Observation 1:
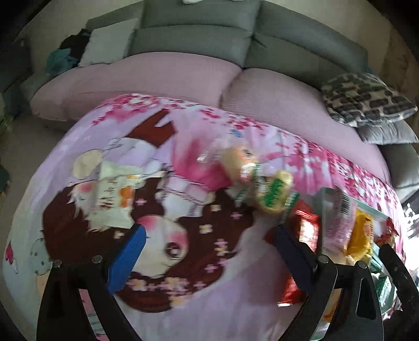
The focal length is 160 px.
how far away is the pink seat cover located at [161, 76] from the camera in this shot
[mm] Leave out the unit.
462
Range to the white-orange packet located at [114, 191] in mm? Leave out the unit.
182
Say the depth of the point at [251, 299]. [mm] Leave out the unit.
145
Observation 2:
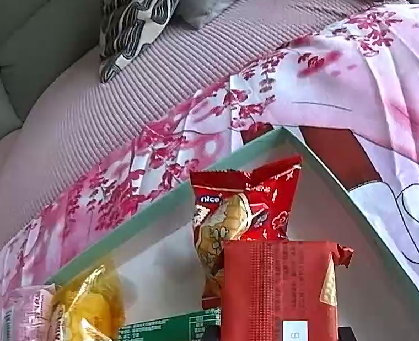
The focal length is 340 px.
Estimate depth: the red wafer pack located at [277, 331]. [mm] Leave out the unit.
96
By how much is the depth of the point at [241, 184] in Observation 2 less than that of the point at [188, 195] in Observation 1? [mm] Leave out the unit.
36
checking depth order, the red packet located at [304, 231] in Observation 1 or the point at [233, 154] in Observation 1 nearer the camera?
red packet located at [304, 231] in Observation 1
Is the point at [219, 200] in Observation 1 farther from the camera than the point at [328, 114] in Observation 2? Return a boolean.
False
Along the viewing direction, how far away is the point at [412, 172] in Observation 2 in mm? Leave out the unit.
185
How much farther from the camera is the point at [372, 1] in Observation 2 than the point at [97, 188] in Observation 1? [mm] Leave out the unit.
194
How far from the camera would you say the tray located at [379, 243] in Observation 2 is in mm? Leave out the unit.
143
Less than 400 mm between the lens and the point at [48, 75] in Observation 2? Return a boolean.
False
